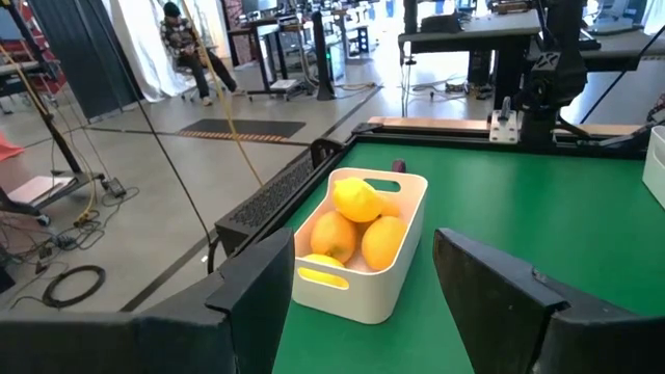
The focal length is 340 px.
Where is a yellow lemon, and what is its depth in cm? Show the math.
Position in the image: (358, 203)
Edge pixels: (334, 199), (380, 199)
Apparent size = 380 - 334 = 46 px
Physical size ≈ 5.7 cm
Distance = focal length * physical size / apparent size = 340 * 5.7 / 46 = 42.1 cm
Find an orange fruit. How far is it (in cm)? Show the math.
Position in the image: (334, 237)
Edge pixels: (314, 228), (355, 242)
Apparent size = sqrt((355 - 314)^2 + (242 - 228)^2) = 43 px
Physical size ≈ 5.3 cm
Distance = focal length * physical size / apparent size = 340 * 5.3 / 43 = 41.9 cm
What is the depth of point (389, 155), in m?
0.693
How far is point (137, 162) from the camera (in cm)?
310.6
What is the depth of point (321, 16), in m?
3.548
